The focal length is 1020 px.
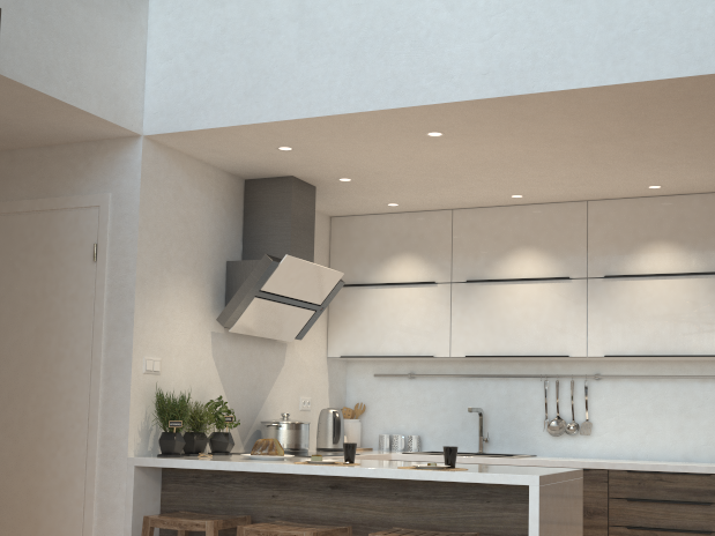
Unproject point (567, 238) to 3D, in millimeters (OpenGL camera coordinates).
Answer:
(1274, 177, -6204)

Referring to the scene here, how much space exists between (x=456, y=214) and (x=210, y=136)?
2041mm

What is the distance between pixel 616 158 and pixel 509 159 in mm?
535

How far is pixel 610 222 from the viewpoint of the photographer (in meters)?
6.11

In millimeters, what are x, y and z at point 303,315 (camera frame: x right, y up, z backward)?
(-321, -285, -6071)

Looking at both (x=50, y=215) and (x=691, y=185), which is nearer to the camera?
(x=50, y=215)

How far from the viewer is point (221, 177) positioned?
18.6 ft

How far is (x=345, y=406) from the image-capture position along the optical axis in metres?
7.01

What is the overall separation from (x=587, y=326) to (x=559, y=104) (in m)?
2.08

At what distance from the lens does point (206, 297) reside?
18.0ft

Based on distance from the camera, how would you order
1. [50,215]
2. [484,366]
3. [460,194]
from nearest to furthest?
[50,215] → [460,194] → [484,366]

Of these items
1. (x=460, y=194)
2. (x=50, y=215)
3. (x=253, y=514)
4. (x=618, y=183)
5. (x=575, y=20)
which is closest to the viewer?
(x=575, y=20)

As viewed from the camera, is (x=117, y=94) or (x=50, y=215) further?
(x=50, y=215)

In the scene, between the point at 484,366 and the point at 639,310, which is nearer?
the point at 639,310

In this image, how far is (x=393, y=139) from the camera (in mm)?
4971

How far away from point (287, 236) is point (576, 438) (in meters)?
2.23

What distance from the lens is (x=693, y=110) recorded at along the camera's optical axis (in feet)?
14.4

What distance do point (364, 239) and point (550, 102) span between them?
2.60m

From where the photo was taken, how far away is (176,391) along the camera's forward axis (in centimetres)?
519

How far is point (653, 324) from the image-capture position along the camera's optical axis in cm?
592

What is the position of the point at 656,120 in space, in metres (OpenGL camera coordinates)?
(1.33, 0.65, -4.56)

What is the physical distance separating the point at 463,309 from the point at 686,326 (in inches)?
53.2

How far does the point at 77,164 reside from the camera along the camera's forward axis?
518 cm
